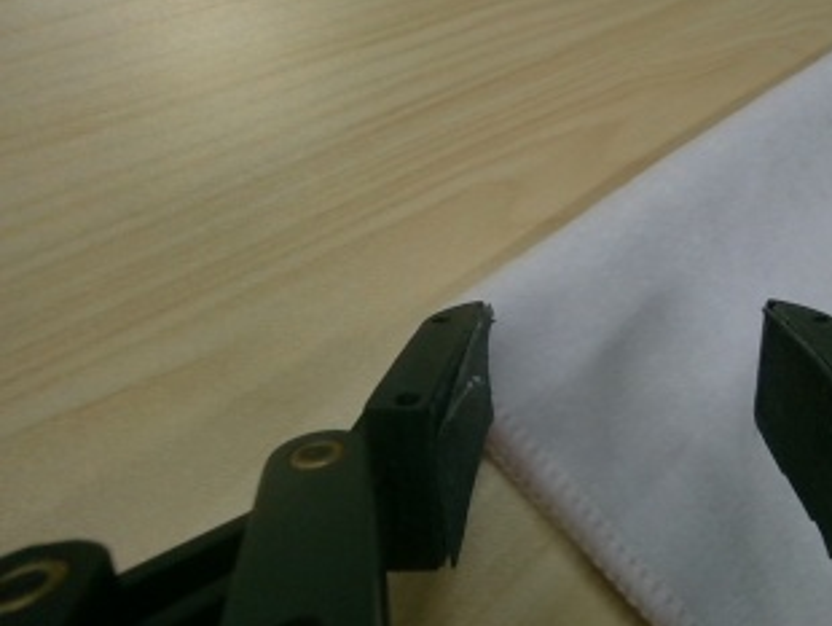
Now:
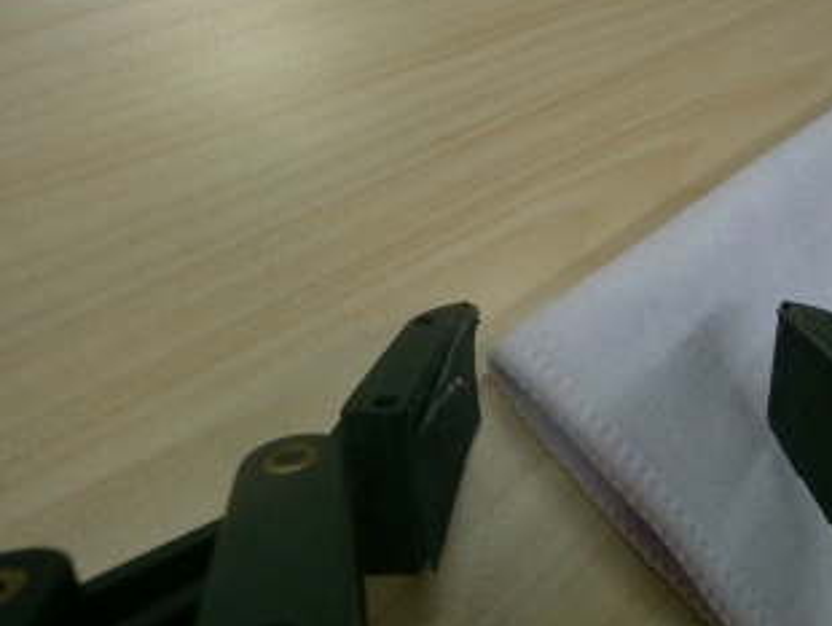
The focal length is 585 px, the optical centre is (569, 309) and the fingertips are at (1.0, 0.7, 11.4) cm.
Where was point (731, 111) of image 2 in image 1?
[660, 91]
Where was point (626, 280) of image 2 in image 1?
[540, 272]
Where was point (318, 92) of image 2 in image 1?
[261, 70]
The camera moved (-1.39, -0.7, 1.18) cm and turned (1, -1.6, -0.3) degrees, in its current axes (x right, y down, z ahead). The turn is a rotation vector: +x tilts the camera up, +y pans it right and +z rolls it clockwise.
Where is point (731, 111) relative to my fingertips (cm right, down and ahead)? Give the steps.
Match in image 1: (660, 91)
Lens distortion: small
With the camera's turn undone = (660, 91) rotated by (-1, 1.6, 0.3) degrees = (677, 102)
Parallax in x = 677 - 731 = -54 px
Pixels from centre = 677 - 569 = 108 px
Depth = (focal length * move right - pixels from centre * move ahead) / parallax = (585 * (-1.39) - 108 * 1.18) / (-54) = (-813.15 - 127.44) / (-54) = -940.59 / (-54) = 17.4 cm
Right of the camera = (x - centre x) * depth / focal length = (731 - 569) * 17.4 / 585 = 4.8 cm
Down from the camera = (y - centre y) * depth / focal length = (111 - 309) * 17.4 / 585 = -5.9 cm
Offset = (right, down, depth) - fingertips = (4.8, -5.9, 17.4) - (1.0, 0.7, 11.4) = (3.8, -6.6, 6.0) cm
Would the fingertips close on that exact spot? no
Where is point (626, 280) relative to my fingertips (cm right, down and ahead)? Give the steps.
Match in image 1: (540, 272)
Lens distortion: small
With the camera's turn undone = (540, 272) rotated by (-1, 1.6, 0.3) degrees = (557, 282)
Parallax in x = 557 - 626 = -69 px
Pixels from centre = 557 - 569 = -12 px
Depth = (focal length * move right - pixels from centre * move ahead) / parallax = (585 * (-1.39) - (-12) * 1.18) / (-69) = (-813.15 - (-14.16)) / (-69) = -798.99 / (-69) = 11.6 cm
Right of the camera = (x - centre x) * depth / focal length = (626 - 569) * 11.6 / 585 = 1.1 cm
Down from the camera = (y - centre y) * depth / focal length = (280 - 309) * 11.6 / 585 = -0.6 cm
Offset = (right, down, depth) - fingertips = (1.1, -0.6, 11.6) - (1.0, 0.7, 11.4) = (0.1, -1.3, 0.2) cm
Would the fingertips close on that exact spot? maybe
